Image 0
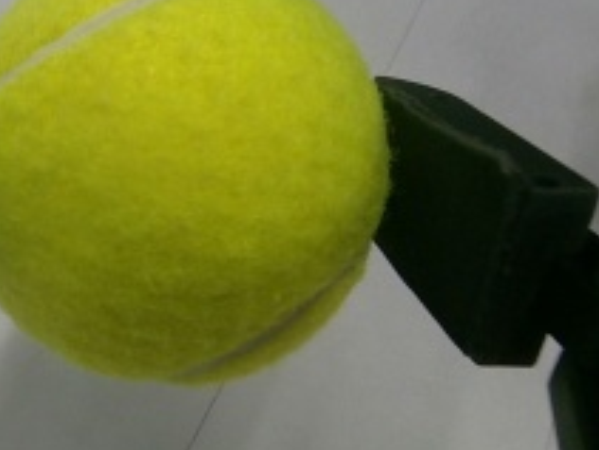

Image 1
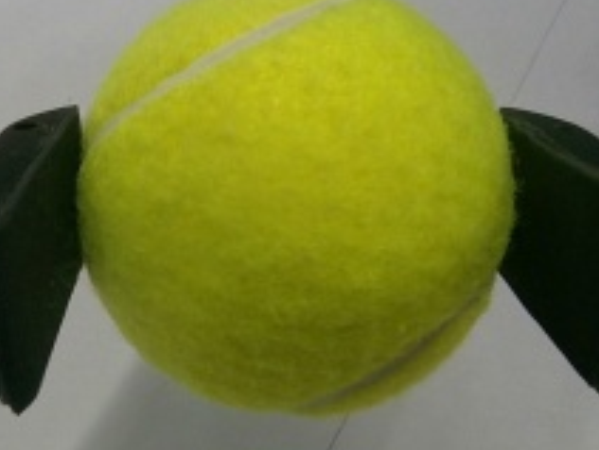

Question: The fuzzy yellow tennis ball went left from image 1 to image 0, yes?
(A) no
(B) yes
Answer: (B) yes

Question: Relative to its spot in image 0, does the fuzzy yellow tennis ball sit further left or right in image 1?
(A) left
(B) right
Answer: (B) right

